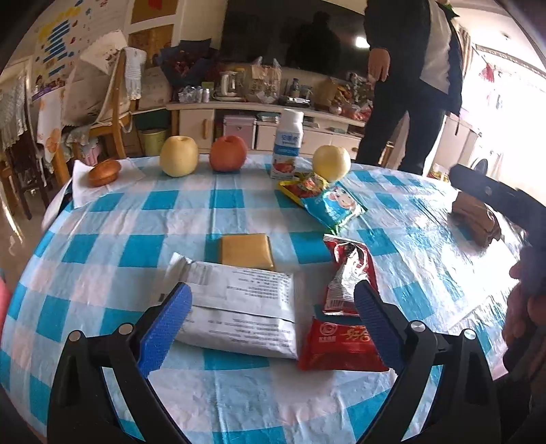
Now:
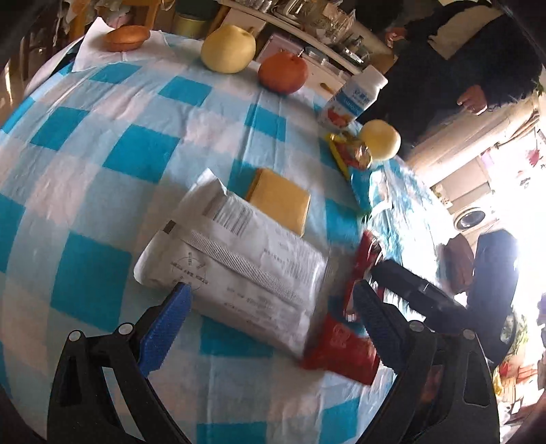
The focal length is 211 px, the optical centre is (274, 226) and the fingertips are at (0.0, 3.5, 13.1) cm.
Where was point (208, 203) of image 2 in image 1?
[180, 272]
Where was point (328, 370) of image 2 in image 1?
[335, 368]
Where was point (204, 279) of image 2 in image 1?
[190, 320]
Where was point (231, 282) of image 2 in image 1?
[209, 316]
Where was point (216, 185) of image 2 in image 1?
[183, 260]
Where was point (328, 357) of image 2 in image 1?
[324, 354]
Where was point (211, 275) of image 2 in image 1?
[194, 316]
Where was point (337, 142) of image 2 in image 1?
[288, 185]
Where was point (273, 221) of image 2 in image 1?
[230, 266]
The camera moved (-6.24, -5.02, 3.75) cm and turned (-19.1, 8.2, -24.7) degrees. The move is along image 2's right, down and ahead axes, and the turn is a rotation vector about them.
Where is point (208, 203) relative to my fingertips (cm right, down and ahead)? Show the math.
Same point in image 1: (180, 272)
Lens distortion: small
Without the rotation = (180, 272) rotated by (19.1, -8.2, 24.7) degrees = (144, 149)
Disparity in x = 144 - 208 = -64 px
Pixels from centre = 144 - 274 = -130 px
Depth = (focal length * move right - pixels from centre * move ahead) / disparity = (211 * (-6.24) - (-130) * 3.75) / (-64) = (-1316.64 - (-487.5)) / (-64) = -829.14 / (-64) = 13.0 cm
Right of the camera: about -4.2 cm
Down from the camera: about -1.5 cm
From the fingertips = (right, down, depth) - fingertips = (-4.2, -1.5, 13.0) - (0.0, 3.5, 13.1) = (-4.2, -5.0, -0.1) cm
Is that point where the fingertips would close? no
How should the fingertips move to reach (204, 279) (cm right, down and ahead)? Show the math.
Same point in image 1: (190, 320)
Lens distortion: large, but it mostly cancels out here
Without the rotation = (190, 320) rotated by (19.1, -8.2, 24.7) degrees = (142, 201)
Disparity in y = 201 - 279 = -78 px
Pixels from centre = 201 - 226 = -25 px
Depth = (focal length * move down - pixels from centre * move ahead) / disparity = (211 * (-5.02) - (-25) * 3.75) / (-78) = (-1059.22 - (-93.75)) / (-78) = -965.47 / (-78) = 12.4 cm
Right of the camera: about -4.4 cm
Down from the camera: about 3.3 cm
From the fingertips = (right, down, depth) - fingertips = (-4.4, 3.3, 12.4) - (0.0, 3.5, 13.1) = (-4.4, -0.2, -0.7) cm
Is that point where the fingertips would close? maybe
